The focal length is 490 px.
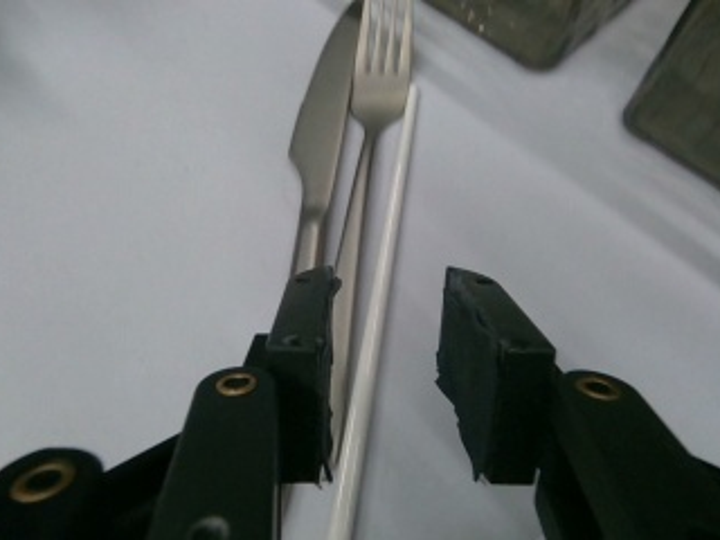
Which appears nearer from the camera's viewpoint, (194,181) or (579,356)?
(579,356)

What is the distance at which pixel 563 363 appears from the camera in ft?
0.51

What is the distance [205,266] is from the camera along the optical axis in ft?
0.59

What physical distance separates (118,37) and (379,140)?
0.14m

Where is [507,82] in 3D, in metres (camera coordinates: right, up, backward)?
(0.060, 0.077, -0.203)

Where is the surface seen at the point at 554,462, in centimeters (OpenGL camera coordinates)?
(2.8, -2.7, -7.0)

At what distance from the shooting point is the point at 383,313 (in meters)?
0.17

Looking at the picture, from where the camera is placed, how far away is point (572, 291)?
16.6cm

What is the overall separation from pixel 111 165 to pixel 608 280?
197mm

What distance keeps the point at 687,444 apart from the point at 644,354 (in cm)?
2.7

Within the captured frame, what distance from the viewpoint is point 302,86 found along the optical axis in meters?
0.21

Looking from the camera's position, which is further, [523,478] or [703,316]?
[703,316]

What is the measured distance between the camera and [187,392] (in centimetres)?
16.1

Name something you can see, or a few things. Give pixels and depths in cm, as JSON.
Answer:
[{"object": "chopstick", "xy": [392, 212], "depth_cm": 18.2}, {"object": "fork", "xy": [379, 77], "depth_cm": 20.7}]

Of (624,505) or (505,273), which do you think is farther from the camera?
(505,273)

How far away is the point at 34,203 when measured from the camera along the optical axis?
197 millimetres

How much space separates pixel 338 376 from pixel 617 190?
0.393ft

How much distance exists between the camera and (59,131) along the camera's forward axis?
0.694ft
